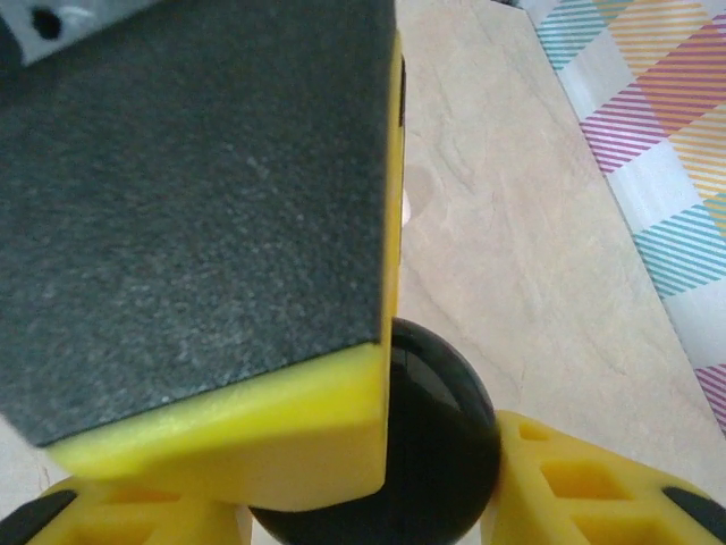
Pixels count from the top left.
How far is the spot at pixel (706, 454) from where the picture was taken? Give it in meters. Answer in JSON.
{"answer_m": 0.46}
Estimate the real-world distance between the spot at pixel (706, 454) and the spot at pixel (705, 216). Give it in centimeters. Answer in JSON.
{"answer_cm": 26}
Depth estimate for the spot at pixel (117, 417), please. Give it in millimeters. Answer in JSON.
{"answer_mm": 47}
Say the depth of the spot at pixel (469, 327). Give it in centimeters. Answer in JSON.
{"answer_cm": 39}
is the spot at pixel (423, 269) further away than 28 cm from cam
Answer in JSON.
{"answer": true}
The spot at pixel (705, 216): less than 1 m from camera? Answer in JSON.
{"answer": true}
